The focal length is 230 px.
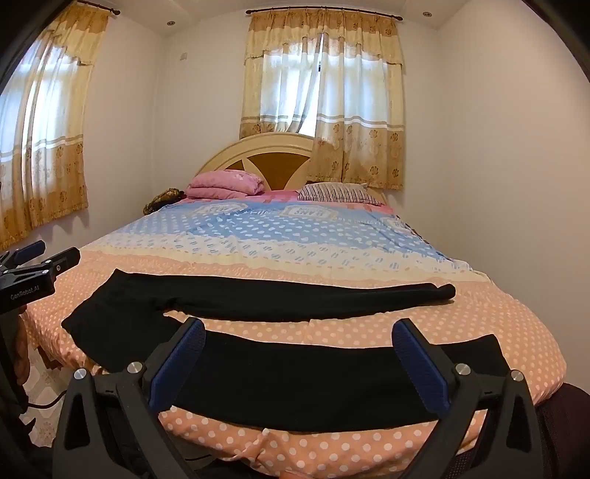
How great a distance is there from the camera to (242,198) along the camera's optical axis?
160.1 cm

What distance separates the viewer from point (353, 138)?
5.694 feet

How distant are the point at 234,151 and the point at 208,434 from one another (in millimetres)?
2149

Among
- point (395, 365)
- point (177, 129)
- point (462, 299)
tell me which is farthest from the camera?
point (177, 129)

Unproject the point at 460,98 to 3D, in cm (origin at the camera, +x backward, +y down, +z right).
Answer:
(-125.0, -139.3, 147.1)

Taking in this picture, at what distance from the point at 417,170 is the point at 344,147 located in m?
0.740

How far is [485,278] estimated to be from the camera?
497 mm

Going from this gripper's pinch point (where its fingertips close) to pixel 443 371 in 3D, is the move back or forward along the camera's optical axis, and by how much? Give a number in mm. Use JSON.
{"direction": "back", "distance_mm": 66}

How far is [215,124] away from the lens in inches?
73.85

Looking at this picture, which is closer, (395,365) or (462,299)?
(395,365)

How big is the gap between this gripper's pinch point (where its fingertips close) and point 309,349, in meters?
0.205

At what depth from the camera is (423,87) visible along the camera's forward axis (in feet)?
4.893

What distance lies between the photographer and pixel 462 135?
1.413 meters

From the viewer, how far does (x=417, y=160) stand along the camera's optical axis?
1.792 metres

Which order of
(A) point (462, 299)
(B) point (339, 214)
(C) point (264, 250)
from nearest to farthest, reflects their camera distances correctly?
(A) point (462, 299) → (C) point (264, 250) → (B) point (339, 214)

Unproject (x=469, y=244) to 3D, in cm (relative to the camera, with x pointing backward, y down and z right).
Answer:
(-148.7, -8.2, 144.0)

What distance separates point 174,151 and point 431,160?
8.615ft

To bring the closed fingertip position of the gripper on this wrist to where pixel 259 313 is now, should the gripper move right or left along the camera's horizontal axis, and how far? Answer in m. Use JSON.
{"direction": "left", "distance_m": 0.067}

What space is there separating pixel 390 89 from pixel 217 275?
2152 millimetres

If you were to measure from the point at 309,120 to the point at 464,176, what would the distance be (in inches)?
58.21

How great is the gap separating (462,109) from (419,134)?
53.3 centimetres

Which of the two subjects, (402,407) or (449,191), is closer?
(402,407)

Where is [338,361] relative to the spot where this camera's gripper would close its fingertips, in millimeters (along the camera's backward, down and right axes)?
(-156, 113, 57)

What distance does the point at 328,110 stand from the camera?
1.676 m

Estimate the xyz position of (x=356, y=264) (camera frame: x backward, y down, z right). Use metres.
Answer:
(-0.639, 0.031, 0.171)

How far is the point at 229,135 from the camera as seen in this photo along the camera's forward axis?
191.1 cm
